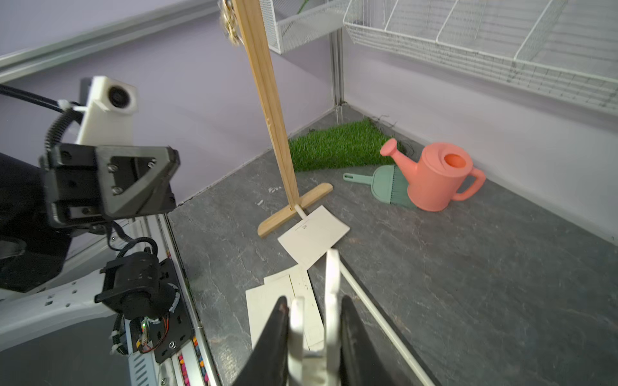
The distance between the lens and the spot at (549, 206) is 476 millimeters.
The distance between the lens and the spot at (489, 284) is 404 millimeters.
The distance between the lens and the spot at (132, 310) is 369 millimeters.
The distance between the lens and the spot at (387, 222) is 511 millimeters.
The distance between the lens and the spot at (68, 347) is 440 millimeters.
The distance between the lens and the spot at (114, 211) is 191 millimeters.
